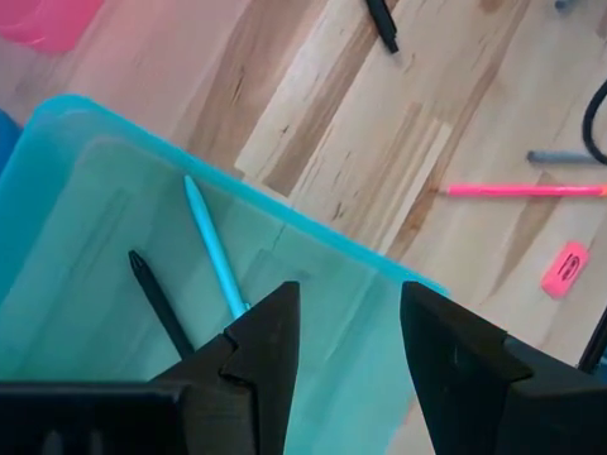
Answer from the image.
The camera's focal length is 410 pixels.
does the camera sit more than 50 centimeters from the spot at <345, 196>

No

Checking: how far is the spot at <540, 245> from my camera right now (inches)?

13.7 inches

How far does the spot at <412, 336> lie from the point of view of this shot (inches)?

3.7 inches

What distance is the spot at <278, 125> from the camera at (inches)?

11.4 inches

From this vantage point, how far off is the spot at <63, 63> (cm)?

25.5 centimeters

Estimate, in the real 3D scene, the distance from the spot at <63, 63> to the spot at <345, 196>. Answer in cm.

20.0 centimeters

